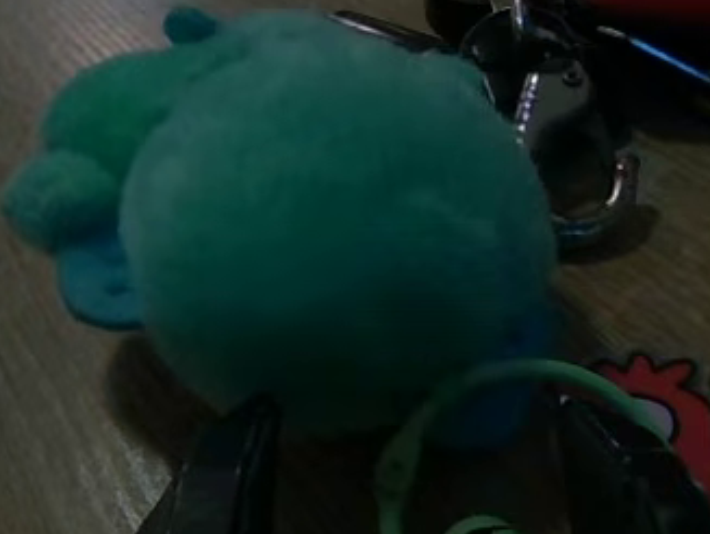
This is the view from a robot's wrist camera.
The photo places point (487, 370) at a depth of 12.1 centimetres.
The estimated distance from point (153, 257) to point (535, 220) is 5.2 centimetres.
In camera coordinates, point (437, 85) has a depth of 12.0 centimetres.
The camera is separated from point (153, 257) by 11.2 centimetres.
